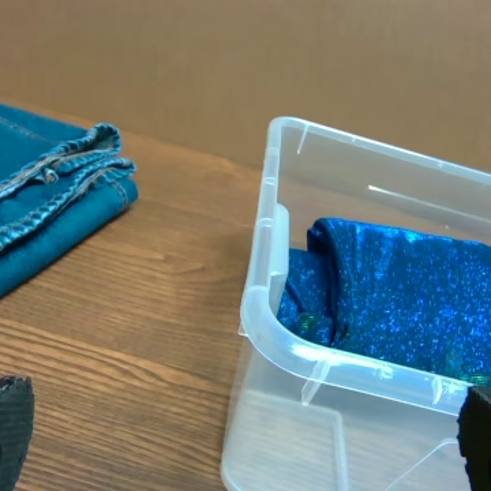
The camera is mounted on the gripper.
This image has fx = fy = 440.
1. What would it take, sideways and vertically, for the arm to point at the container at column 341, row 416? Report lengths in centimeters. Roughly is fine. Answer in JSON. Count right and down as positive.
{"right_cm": 4, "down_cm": 7}
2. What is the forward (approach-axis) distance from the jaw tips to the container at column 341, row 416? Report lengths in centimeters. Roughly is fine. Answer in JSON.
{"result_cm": 6}
